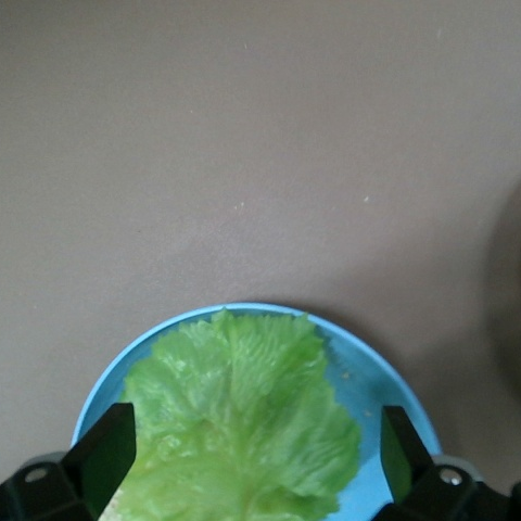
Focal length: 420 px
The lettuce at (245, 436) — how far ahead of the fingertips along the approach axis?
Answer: Moving straight along its axis, the tool tip reaches the level of the lettuce at (245, 436) after 1.5 in.
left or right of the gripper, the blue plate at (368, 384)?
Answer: To line up with the blue plate at (368, 384), the gripper must shift right.
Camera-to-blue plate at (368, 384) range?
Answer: From the viewpoint of this photo, the blue plate at (368, 384) is 8.7 in away.
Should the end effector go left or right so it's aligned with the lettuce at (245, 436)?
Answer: Compared with the jaws, the lettuce at (245, 436) is off to the left.
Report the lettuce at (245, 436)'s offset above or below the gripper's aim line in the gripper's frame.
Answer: The up/down offset of the lettuce at (245, 436) from the tool axis, in the tool frame, is 1.2 in down.
